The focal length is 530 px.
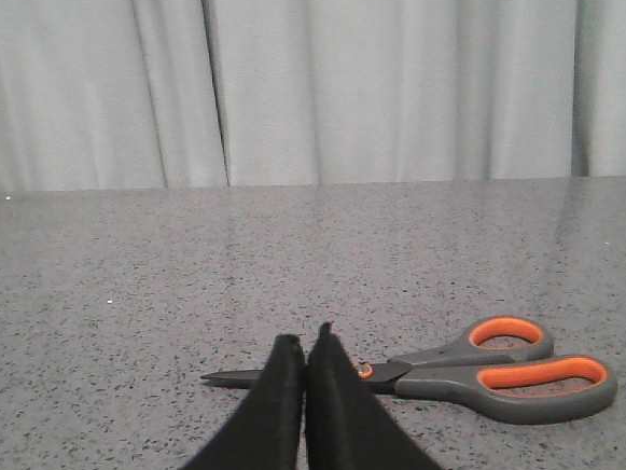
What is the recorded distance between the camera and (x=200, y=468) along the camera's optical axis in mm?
68

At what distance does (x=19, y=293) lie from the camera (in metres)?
0.373

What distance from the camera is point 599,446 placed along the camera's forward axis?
232mm

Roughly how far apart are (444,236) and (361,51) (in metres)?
0.240

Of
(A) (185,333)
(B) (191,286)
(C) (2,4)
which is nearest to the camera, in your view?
(A) (185,333)

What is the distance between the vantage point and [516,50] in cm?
55.5

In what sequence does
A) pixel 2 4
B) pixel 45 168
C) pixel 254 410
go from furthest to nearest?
pixel 45 168 > pixel 2 4 > pixel 254 410

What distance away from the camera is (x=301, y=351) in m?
0.103

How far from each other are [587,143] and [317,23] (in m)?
0.339

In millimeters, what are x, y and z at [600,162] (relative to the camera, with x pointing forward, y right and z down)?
(617, 330, -84)

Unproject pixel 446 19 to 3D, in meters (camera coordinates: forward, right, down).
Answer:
(0.543, 0.137, -0.220)

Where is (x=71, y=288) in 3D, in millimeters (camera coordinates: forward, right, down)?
(378, -171, 38)

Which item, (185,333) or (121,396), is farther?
(185,333)

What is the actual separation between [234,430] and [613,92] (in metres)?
0.639

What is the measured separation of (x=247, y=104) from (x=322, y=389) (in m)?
0.510

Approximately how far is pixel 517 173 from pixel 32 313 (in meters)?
0.508

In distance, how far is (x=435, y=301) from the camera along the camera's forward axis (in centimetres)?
35.2

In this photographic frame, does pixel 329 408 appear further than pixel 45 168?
No

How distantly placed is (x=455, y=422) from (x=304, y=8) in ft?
1.484

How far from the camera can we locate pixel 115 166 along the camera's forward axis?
0.593 metres

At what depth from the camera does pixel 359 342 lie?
30.9cm

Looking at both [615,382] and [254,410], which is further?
[615,382]

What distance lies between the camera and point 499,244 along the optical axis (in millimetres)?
439
